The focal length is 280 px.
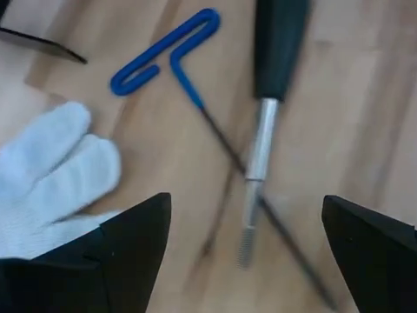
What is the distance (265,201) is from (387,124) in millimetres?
69

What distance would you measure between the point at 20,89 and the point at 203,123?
0.472 ft

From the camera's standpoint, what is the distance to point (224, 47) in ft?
0.54

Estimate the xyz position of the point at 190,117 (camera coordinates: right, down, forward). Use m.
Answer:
(-0.010, -0.022, 0.160)

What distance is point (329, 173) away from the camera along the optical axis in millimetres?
131

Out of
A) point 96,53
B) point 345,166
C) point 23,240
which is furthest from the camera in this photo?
point 96,53

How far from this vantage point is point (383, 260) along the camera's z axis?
0.07 m

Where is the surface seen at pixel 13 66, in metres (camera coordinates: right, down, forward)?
(-0.144, -0.067, 0.214)

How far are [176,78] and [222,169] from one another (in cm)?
6.2

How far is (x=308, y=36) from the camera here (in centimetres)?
15.0

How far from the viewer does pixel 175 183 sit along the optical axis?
0.506ft

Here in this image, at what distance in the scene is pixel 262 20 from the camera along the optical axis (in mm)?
138

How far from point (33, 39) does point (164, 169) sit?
0.418 feet

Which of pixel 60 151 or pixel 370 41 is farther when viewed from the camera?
pixel 60 151

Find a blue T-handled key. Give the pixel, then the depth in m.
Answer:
[173,56], 0.169 m

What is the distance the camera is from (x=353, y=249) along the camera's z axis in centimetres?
8.3

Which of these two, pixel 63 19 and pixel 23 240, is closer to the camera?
pixel 23 240

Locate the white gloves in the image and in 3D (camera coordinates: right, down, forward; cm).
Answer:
[20,188], at (-11.2, 1.9, 17.1)

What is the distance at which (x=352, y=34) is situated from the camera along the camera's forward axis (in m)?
0.14
